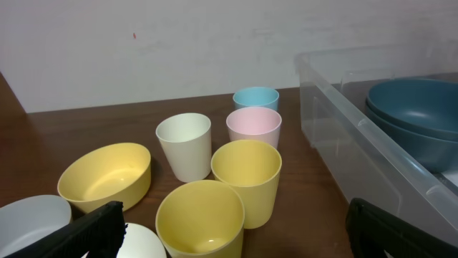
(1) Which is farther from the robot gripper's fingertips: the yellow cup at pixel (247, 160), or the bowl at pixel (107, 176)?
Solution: The bowl.
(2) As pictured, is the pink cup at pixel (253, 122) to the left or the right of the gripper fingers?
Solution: Right.
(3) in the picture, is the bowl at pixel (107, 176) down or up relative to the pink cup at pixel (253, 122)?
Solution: Down.
